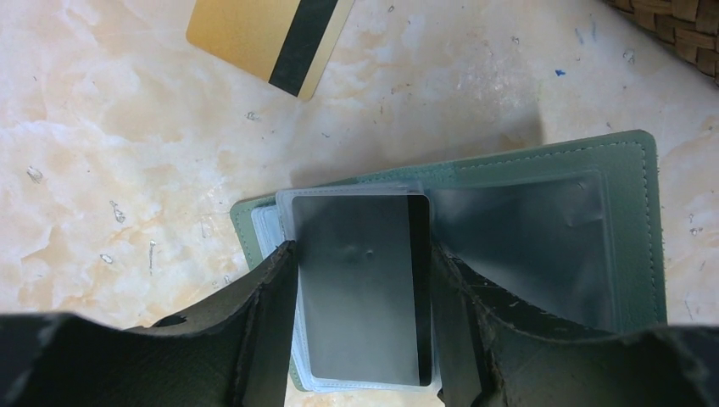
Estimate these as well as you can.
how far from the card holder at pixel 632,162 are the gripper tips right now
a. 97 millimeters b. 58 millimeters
a
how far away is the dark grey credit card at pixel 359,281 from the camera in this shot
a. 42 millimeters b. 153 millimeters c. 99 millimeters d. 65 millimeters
b
